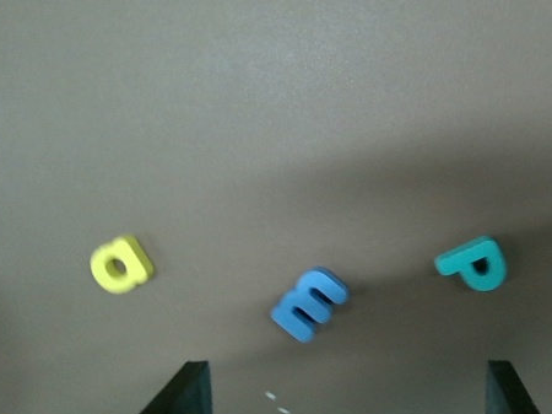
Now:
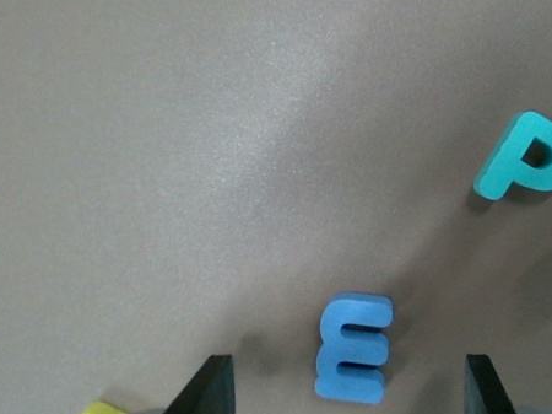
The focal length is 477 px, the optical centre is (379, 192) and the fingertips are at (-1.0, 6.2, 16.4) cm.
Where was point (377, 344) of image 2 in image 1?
[324, 309]
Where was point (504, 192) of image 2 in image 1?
[451, 274]
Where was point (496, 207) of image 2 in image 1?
[440, 278]
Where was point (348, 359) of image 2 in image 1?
[302, 307]
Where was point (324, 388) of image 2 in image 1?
[276, 314]
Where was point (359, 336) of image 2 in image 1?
[317, 299]
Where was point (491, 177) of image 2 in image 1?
[447, 262]
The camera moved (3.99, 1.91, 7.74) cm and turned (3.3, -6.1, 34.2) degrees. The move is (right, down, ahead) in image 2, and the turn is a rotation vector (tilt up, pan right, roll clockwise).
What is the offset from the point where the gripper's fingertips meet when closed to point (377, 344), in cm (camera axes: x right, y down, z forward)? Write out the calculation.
Same point in image 1: (324, 309)
Lens distortion: small
Corrected for the turn = (324, 309) rotated by (-3.3, 6.1, -34.2) degrees = (456, 333)
Disparity in x = 456 - 377 = 79 px
Pixels from centre = 456 - 379 = 77 px
Depth = (focal length * move right - pixels from centre * move ahead) / disparity = (477 * 3.99 - 77 * 7.74) / 79 = (1903.23 - 595.98) / 79 = 1307.25 / 79 = 16.5 cm
Right of the camera = (x - centre x) * depth / focal length = (377 - 379) * 16.5 / 477 = -0.1 cm
Down from the camera = (y - centre y) * depth / focal length = (344 - 192) * 16.5 / 477 = 5.3 cm
Offset = (right, down, depth) - fingertips = (-0.1, 5.3, 16.5) - (-1.0, 6.2, 16.4) = (0.9, -0.9, 0.1) cm
Would the fingertips close on that exact spot? yes
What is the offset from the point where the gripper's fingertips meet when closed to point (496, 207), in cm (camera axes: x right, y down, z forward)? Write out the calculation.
Same point in image 1: (440, 278)
Lens distortion: small
Corrected for the turn = (440, 278) rotated by (-3.3, 6.1, -34.2) degrees = (538, 241)
Disparity in x = 538 - 496 = 42 px
Pixels from centre = 538 - 379 = 159 px
Depth = (focal length * move right - pixels from centre * move ahead) / disparity = (477 * 3.99 - 159 * 7.74) / 42 = (1903.23 - 1230.66) / 42 = 672.57 / 42 = 16.0 cm
Right of the camera = (x - centre x) * depth / focal length = (496 - 379) * 16.0 / 477 = 3.9 cm
Down from the camera = (y - centre y) * depth / focal length = (207 - 192) * 16.0 / 477 = 0.5 cm
Offset = (right, down, depth) - fingertips = (3.9, 0.5, 16.0) - (-1.0, 6.2, 16.4) = (4.9, -5.7, -0.4) cm
Would the fingertips close on that exact spot? no
